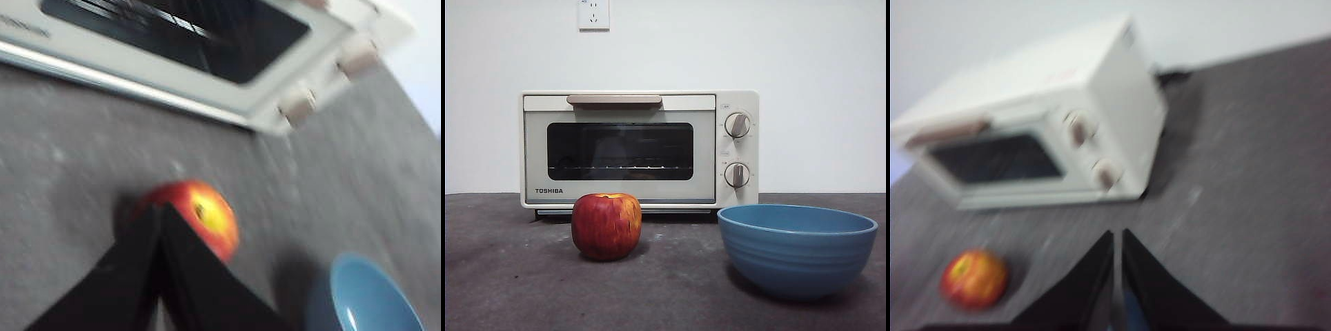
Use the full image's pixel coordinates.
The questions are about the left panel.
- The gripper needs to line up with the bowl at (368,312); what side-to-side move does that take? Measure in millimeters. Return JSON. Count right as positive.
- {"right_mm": 191}
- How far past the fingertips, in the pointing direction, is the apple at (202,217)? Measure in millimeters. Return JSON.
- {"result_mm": 182}
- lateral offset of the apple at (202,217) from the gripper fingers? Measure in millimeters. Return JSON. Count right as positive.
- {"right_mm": 28}
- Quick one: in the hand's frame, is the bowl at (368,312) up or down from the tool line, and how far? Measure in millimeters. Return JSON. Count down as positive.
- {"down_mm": 274}
